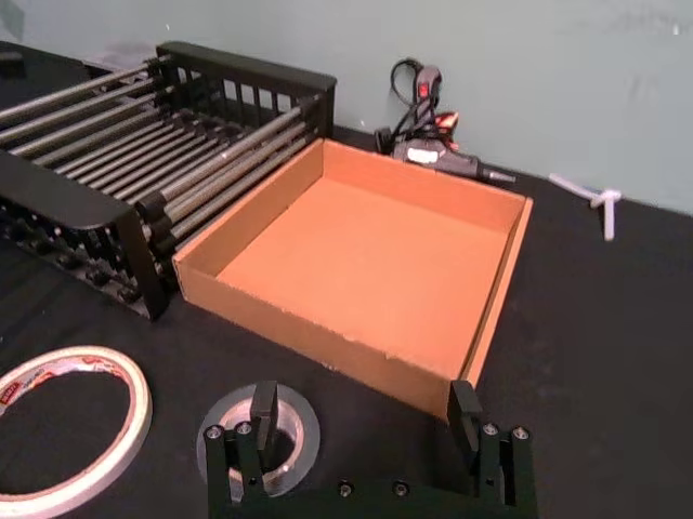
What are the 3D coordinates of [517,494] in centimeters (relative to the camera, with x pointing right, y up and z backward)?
(5.5, -7.5, -13.9)

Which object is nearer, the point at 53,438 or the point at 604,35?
the point at 53,438

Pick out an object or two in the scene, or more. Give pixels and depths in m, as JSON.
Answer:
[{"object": "silver tape", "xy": [284, 448], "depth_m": 0.223}]

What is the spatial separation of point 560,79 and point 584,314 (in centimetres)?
22.2

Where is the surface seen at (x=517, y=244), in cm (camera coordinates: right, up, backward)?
(12.0, 1.5, -30.4)

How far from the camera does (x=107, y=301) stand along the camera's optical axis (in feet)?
0.979

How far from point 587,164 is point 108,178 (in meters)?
0.461

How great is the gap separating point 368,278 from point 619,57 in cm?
28.6

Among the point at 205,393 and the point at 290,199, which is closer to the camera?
the point at 205,393

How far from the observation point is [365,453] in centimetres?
22.7

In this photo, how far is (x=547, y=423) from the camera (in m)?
0.244

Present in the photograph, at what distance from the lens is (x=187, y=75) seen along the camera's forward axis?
1.503 ft

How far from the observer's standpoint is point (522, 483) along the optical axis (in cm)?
14.1

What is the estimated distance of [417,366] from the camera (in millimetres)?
224

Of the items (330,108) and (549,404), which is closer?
(549,404)

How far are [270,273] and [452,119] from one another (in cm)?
24.7

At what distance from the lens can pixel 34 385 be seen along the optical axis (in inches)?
9.72

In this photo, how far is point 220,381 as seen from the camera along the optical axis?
0.256 meters
